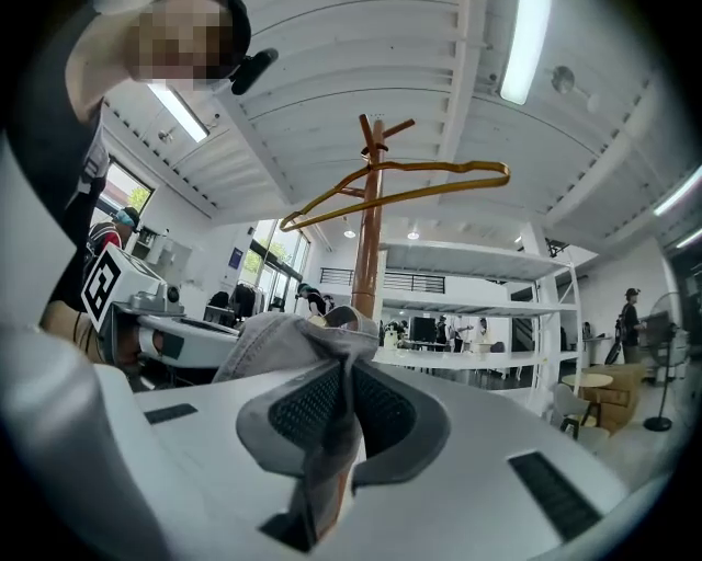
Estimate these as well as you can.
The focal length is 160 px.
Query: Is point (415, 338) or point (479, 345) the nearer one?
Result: point (415, 338)
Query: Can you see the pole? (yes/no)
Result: Yes.
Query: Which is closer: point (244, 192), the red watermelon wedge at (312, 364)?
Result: No red watermelon wedge in view.
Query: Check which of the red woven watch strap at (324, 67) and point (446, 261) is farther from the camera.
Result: Not in this picture.
